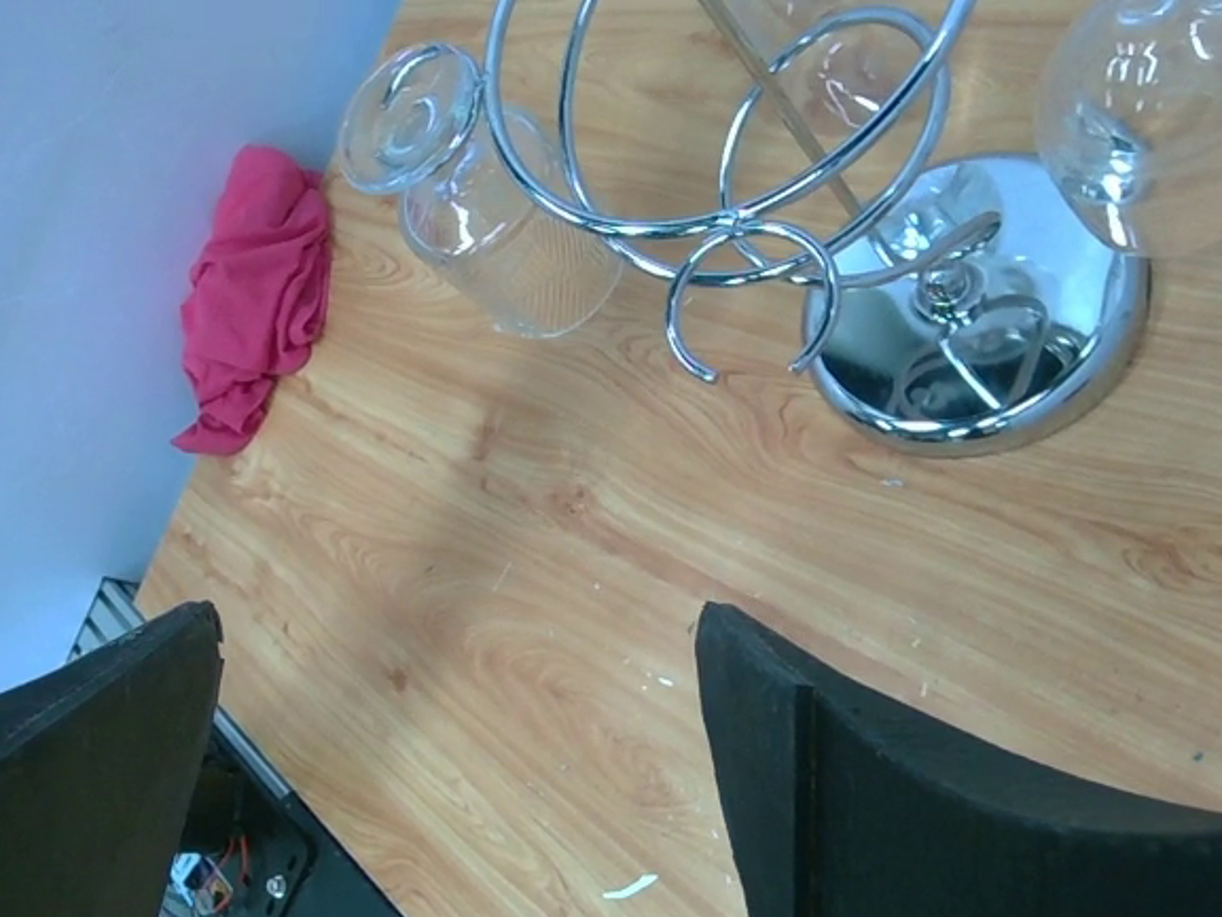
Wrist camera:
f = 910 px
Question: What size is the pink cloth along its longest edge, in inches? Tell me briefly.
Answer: 10.2 inches, roughly.

